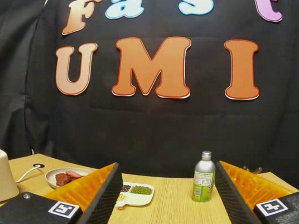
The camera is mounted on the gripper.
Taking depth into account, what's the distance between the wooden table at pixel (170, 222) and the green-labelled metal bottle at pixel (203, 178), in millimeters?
164 millimeters.

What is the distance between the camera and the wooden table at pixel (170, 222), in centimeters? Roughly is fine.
37 centimeters.

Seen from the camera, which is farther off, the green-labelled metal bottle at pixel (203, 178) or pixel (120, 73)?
Pixel (120, 73).

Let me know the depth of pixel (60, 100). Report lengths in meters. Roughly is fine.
0.98 meters.

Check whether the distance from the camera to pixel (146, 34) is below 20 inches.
Nope.

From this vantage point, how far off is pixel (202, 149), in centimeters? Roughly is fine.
77 centimeters.

